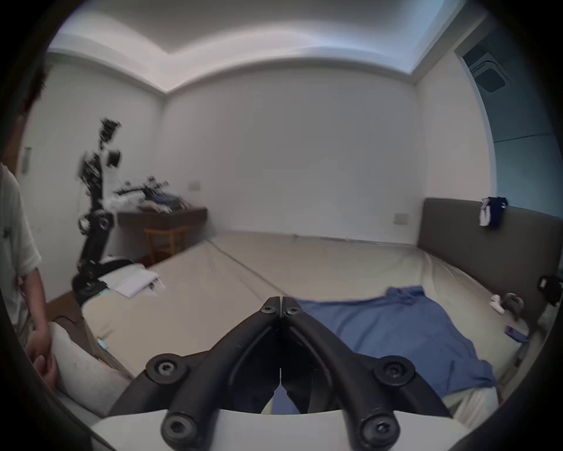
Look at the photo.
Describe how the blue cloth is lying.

Spread out mostly flat

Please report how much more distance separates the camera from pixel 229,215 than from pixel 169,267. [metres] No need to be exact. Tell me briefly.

Estimated 0.9 m.

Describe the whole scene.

A room with pale walls and a lit, recessed ceiling holds a wide beige surface like a bed, with a blue garment-like cloth spread on it and a grey headboard-like panel to the right. A black robotic arm stands on the left near a person in a light top, who is only partly in view. The dark gripper is at the bottom of the view.

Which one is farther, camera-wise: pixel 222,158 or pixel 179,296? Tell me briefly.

Pixel 222,158 sits farther back.

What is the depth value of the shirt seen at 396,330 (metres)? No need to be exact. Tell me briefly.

That's 0.4 m.

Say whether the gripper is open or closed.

The gripper looks closed, with its tips together.

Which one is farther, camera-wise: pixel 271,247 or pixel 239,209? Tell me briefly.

I'd go with pixel 239,209.

